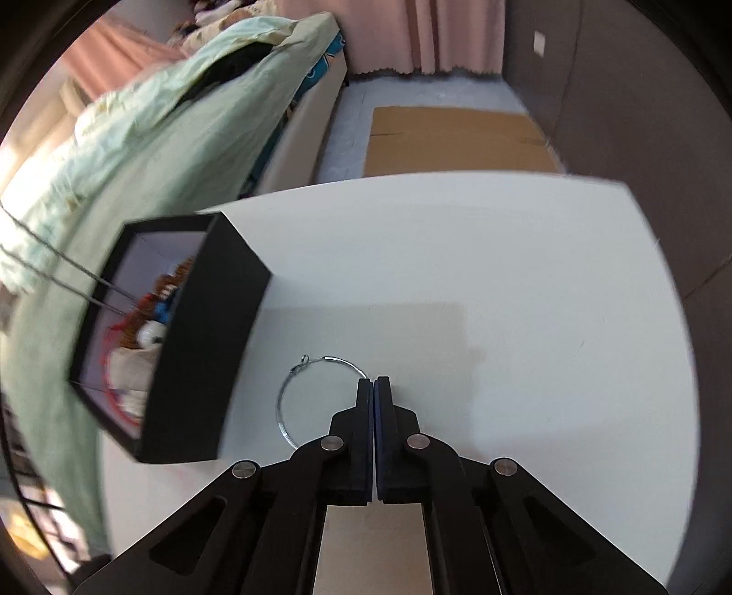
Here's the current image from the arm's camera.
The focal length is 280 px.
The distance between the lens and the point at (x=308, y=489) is 6cm.
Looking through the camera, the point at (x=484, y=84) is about 96cm away.
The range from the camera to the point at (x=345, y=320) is 15cm.
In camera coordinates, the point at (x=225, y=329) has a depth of 13cm.
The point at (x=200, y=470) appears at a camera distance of 12cm.
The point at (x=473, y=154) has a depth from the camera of 76cm.
